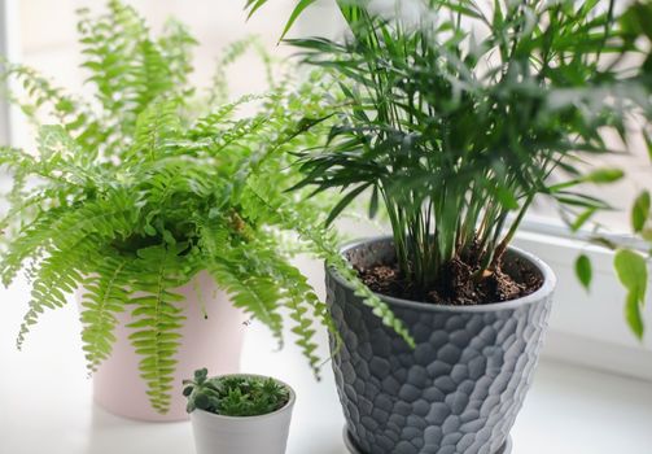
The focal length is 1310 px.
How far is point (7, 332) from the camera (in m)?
1.294
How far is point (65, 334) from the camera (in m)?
1.312
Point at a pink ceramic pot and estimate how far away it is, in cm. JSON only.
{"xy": [191, 356], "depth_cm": 110.3}
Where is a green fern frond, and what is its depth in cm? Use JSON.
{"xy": [157, 322], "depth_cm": 101.5}
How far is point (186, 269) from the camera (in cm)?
102.2
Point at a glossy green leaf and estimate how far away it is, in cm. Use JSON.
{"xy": [633, 284], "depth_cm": 84.8}
